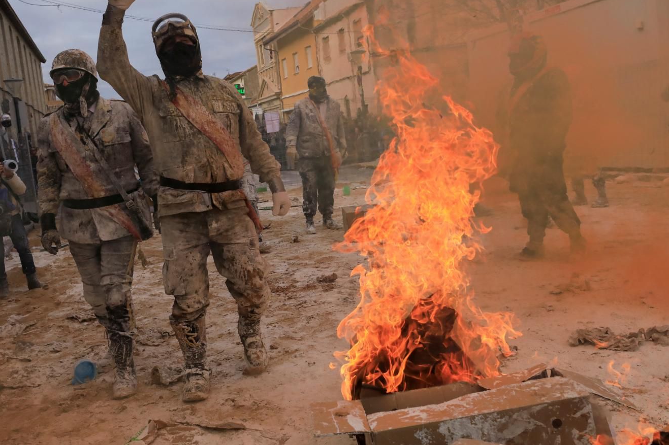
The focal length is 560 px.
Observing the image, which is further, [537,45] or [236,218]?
[537,45]

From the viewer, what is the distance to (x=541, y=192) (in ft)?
18.9

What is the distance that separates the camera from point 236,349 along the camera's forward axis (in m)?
4.39

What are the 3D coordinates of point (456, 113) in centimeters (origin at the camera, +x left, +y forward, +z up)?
(-122, 568, 109)

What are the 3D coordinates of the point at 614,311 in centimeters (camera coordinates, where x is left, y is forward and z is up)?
(-211, 439, -67)

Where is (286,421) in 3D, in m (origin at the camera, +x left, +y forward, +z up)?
(0.27, 3.18, -1.12)

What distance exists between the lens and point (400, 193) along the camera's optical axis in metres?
4.29

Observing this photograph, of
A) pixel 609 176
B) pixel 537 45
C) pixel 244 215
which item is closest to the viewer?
pixel 244 215

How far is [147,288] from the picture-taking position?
650cm

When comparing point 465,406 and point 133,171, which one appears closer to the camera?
point 465,406

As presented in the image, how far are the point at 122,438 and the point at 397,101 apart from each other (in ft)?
12.8

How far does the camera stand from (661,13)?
7.96 metres

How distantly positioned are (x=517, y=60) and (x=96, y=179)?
4212mm

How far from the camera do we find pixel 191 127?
356cm

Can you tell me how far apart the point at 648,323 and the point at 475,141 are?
2097 millimetres

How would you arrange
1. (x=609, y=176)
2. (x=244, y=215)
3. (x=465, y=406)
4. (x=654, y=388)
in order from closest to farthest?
(x=465, y=406) → (x=654, y=388) → (x=244, y=215) → (x=609, y=176)

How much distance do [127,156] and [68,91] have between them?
1.87ft

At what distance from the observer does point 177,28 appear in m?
3.52

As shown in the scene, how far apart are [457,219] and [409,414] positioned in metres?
1.98

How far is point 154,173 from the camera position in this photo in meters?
3.98

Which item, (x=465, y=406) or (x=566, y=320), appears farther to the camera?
(x=566, y=320)

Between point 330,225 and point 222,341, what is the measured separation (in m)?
4.73

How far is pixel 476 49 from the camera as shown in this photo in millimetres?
8340
